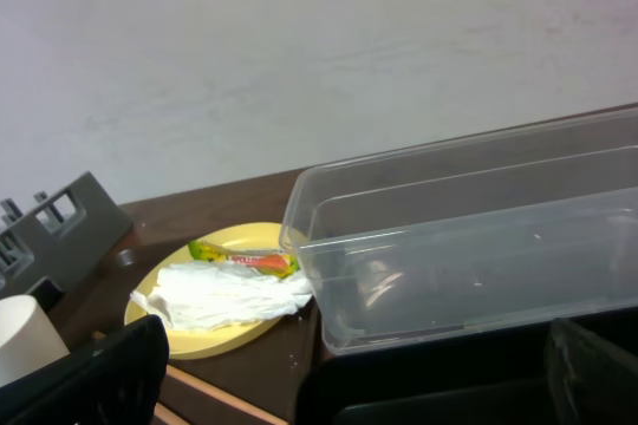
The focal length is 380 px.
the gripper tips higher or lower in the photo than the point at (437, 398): higher
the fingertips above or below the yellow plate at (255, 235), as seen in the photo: below
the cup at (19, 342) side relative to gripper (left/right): left
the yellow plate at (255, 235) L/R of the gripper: left
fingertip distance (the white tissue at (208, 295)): 31 centimetres
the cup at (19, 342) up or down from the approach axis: down
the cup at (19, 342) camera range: 26 centimetres
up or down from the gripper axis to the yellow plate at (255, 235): down
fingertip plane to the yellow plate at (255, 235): 33 centimetres
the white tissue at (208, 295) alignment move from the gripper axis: 14 centimetres left, then 16 centimetres down
